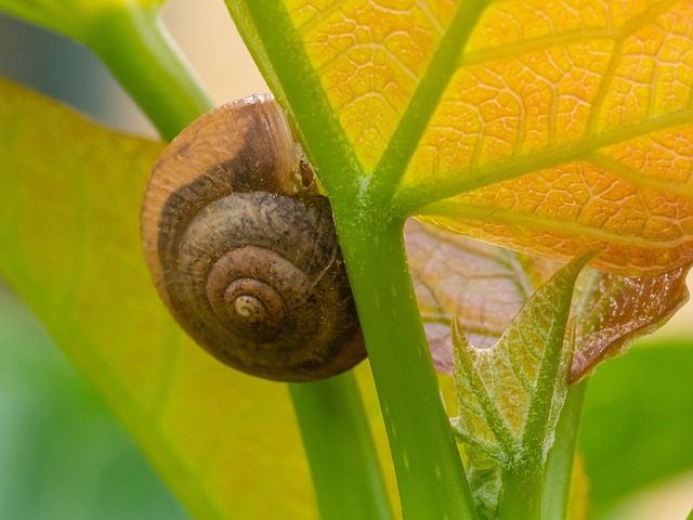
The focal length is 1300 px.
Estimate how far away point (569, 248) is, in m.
0.067
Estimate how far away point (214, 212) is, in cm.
7.4
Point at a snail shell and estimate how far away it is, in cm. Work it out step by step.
Pixel: (250, 248)
Edges: (198, 120), (304, 380)
Size in pixels = √((304 − 198)² + (380 − 120)²) = 281 px
Physical size ≈ 1.6 cm
Depth = focal length × physical size / size in pixels = 1300 × 1.6 / 281 = 7.4 cm
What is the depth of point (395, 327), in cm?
6.4
